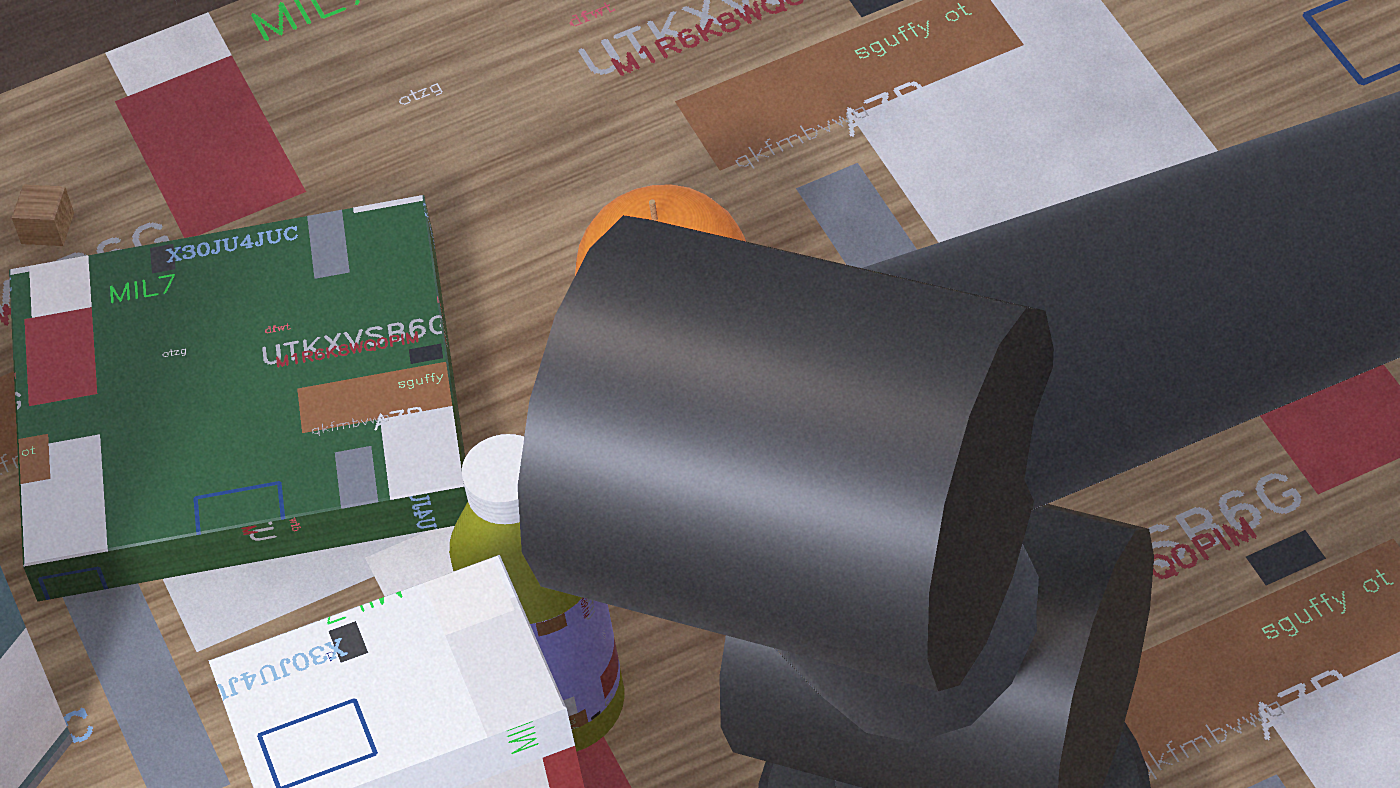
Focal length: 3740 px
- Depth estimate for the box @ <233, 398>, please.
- approx. 1.50 meters
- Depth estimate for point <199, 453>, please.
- approx. 1.49 meters
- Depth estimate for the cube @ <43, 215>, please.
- approx. 1.58 meters
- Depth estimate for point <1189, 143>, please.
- approx. 1.57 meters
